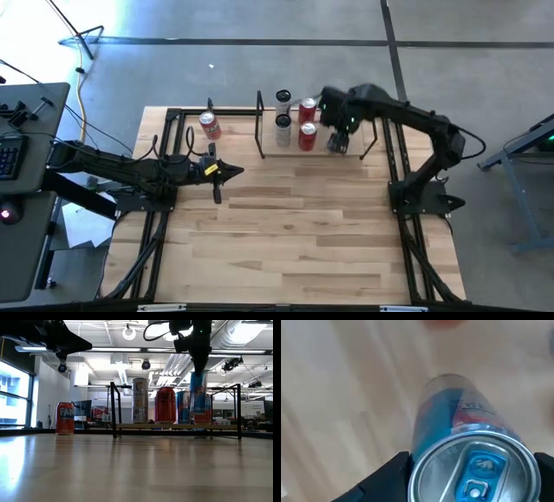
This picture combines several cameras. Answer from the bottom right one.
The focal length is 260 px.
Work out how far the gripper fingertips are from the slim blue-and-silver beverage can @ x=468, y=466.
11 millimetres
